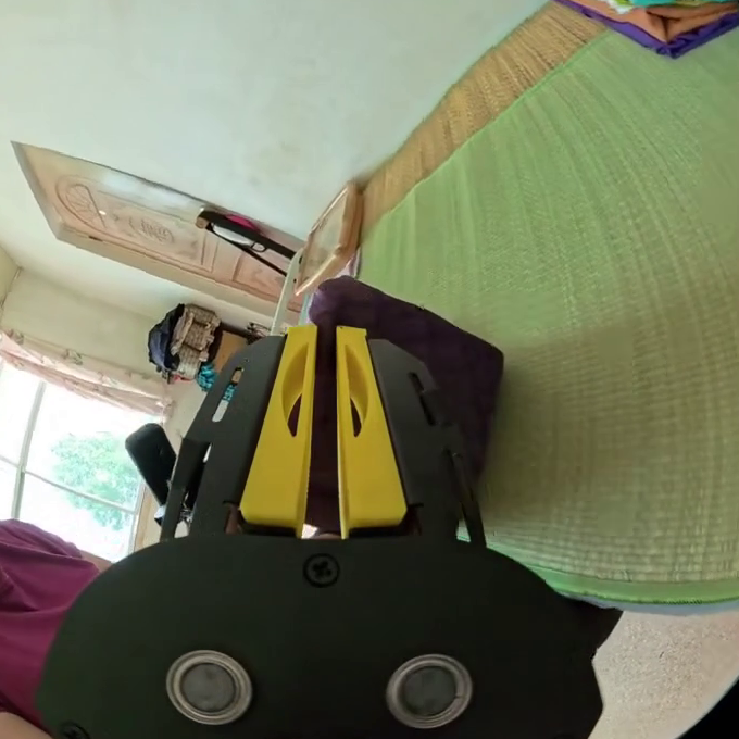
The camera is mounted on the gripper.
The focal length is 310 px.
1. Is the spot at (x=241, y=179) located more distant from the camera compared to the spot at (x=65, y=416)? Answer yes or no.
No.
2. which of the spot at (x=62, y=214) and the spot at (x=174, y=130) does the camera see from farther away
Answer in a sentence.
Depth comparison of the spot at (x=62, y=214) and the spot at (x=174, y=130): the farther is the spot at (x=62, y=214).
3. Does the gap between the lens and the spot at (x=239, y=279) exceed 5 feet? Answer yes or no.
Yes.
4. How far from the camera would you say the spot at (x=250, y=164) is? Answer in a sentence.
The spot at (x=250, y=164) lies at roughly 3.6 feet from the camera.
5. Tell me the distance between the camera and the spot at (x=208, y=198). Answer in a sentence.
The estimated depth of the spot at (x=208, y=198) from the camera is 4.4 feet.
